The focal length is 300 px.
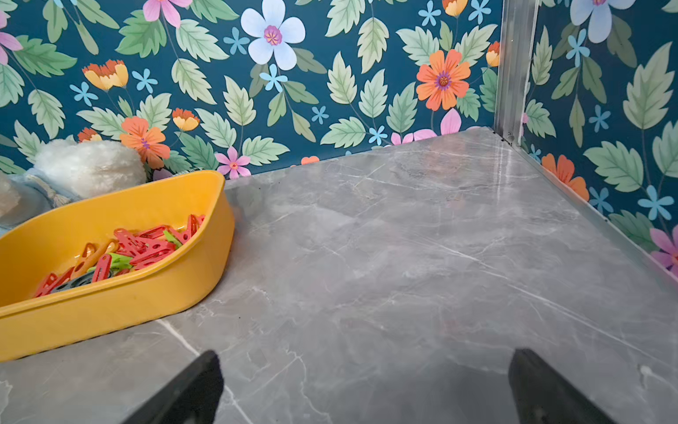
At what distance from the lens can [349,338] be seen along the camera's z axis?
0.24 meters

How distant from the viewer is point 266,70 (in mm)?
440

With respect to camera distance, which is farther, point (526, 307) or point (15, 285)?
point (15, 285)

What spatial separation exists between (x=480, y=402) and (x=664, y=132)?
0.28 metres

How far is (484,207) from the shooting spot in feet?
1.06

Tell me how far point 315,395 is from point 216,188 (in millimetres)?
249

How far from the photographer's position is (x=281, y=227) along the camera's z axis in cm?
37.1

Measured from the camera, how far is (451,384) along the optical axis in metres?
0.20

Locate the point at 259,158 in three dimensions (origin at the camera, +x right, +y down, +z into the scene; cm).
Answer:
(-13.3, -8.7, 51.1)

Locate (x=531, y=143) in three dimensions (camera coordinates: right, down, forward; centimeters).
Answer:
(30.3, -10.1, 44.1)

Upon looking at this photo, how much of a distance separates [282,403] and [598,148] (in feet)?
1.33

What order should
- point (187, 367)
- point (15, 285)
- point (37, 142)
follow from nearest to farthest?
1. point (187, 367)
2. point (15, 285)
3. point (37, 142)

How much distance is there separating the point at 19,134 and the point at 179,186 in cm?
33.2

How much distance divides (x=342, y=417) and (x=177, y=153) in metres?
0.47

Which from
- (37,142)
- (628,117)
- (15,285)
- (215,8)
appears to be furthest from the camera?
(37,142)

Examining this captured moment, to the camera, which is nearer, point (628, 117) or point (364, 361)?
point (364, 361)

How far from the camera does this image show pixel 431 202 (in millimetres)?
349

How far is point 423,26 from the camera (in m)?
0.41

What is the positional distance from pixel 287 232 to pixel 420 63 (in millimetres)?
305

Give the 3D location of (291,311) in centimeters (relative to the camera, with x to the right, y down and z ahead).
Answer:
(-4.1, 8.2, 27.2)

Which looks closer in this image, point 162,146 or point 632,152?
point 632,152

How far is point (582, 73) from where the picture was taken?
32.4cm

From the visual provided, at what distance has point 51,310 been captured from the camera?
0.26 m
